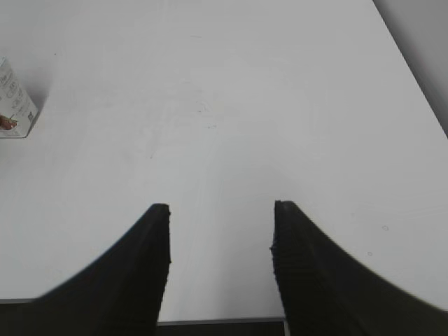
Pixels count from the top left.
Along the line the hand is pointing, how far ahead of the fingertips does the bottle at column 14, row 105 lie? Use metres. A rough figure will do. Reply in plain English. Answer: Around 0.32 meters forward.
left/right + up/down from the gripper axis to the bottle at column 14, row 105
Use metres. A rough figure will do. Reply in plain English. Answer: Shift 0.25 meters to the left and 0.05 meters down.
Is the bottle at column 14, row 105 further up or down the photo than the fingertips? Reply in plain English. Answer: The bottle at column 14, row 105 is further up in the photo.
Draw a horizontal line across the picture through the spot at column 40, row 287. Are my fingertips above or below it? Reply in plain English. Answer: In the picture, the fingertips are above the spot at column 40, row 287.
